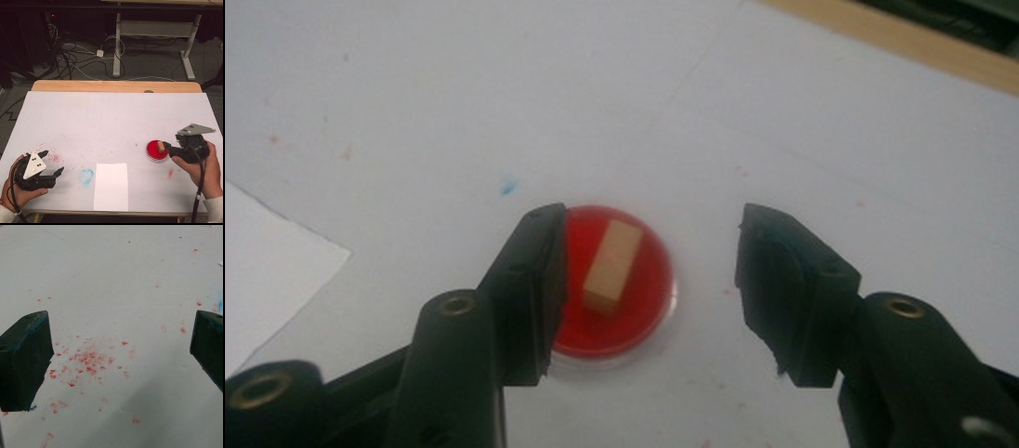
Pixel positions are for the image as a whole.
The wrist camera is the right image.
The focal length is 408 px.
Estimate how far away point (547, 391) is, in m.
0.177
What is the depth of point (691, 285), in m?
0.208
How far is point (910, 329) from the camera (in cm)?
6.5
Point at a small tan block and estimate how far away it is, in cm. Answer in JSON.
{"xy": [611, 263], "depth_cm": 17.5}
